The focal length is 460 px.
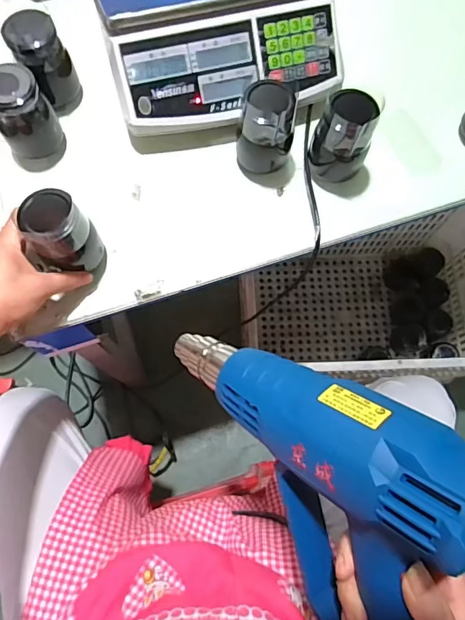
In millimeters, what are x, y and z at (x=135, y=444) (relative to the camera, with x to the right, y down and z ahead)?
(-154, 212, 731)

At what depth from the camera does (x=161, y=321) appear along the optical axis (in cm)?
102.8

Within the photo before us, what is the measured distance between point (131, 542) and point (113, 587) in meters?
0.055

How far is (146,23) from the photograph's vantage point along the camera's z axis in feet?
1.675

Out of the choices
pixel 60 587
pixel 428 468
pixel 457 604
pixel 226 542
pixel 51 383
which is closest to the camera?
pixel 428 468

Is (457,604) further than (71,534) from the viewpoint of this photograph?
No

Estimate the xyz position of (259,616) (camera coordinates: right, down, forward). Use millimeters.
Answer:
(23, 269, 406)

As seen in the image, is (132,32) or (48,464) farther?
(48,464)

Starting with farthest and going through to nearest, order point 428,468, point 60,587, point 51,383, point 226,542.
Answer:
point 51,383, point 226,542, point 60,587, point 428,468

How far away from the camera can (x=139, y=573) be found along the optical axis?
0.475 meters

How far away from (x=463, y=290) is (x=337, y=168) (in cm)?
66.2

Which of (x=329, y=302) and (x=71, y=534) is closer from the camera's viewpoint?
(x=71, y=534)

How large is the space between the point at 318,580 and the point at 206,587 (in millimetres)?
170

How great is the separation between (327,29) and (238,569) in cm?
60.8

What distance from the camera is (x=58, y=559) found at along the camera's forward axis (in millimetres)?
497

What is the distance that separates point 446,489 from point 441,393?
0.433 meters

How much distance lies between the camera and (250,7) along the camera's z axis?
0.522 metres

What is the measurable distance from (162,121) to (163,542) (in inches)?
18.97

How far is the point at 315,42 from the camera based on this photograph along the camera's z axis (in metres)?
0.551

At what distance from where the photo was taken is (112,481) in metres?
0.600

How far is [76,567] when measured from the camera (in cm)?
49.2

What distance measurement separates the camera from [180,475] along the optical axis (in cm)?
105.1

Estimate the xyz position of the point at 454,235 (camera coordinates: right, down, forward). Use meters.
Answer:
(0.524, -0.176, 1.094)
